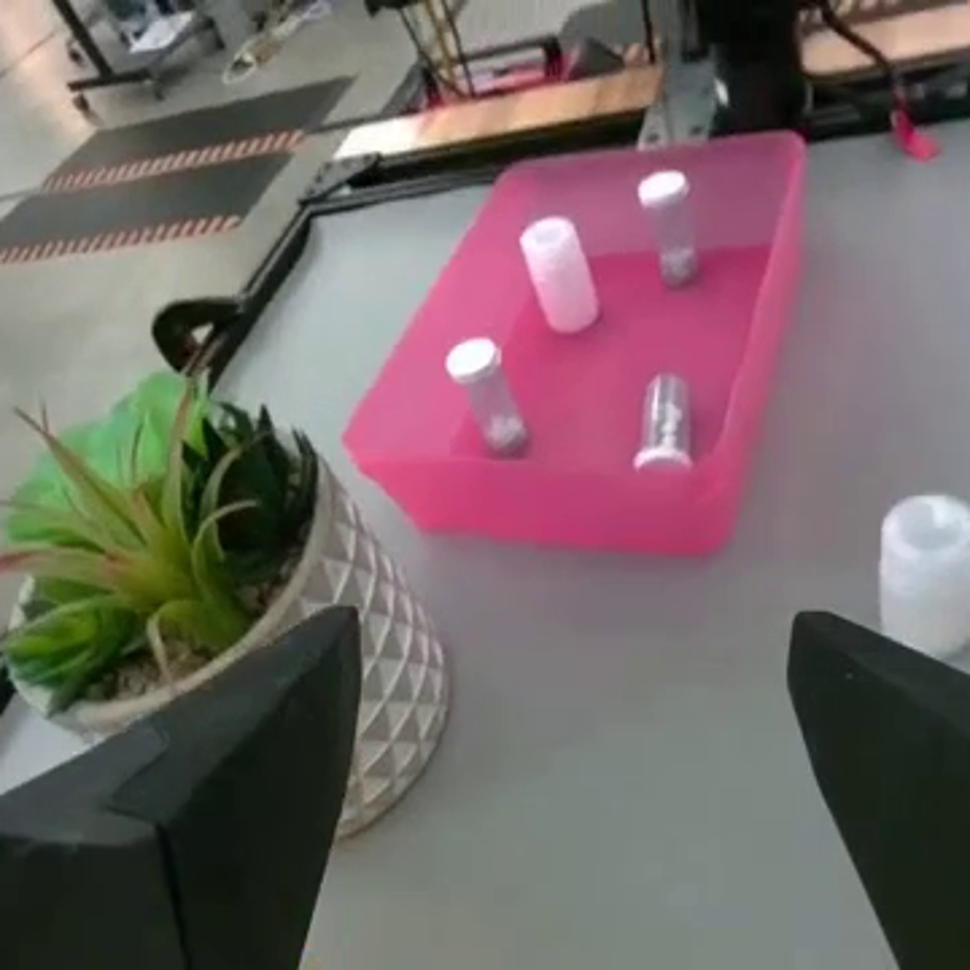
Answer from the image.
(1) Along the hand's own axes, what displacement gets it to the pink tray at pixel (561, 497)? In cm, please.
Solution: You'd move 1.5 cm to the right, 7.5 cm down and 25.8 cm forward.
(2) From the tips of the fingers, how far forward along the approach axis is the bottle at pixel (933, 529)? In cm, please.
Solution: Looks like 17.2 cm.
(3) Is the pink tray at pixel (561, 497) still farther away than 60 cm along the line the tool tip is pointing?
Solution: no
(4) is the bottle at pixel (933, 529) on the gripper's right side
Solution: yes
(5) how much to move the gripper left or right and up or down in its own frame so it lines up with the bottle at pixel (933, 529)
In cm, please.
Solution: To line the gripper up with the bottle at pixel (933, 529) in its own frame, it should move 13.4 cm to the right and 5.5 cm down.
